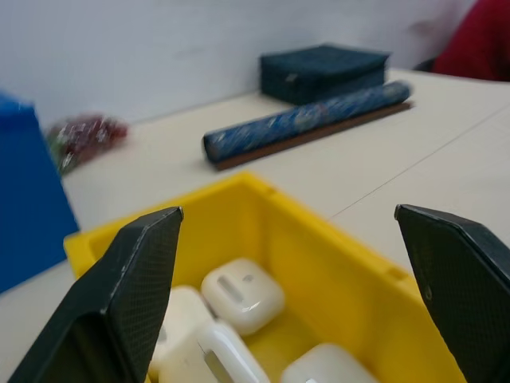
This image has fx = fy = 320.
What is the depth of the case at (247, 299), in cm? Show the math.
Real span ≈ 5.1 cm
Edge pixels: (221, 265), (266, 324)
Span in pixels = √((266 − 221)² + (324 − 265)²) = 74 px
Distance = focal length × real span / span in pixels = 320 × 5.1 / 74 = 22.1 cm
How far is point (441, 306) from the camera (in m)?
0.077
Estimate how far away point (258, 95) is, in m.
0.680
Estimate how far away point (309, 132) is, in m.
0.473
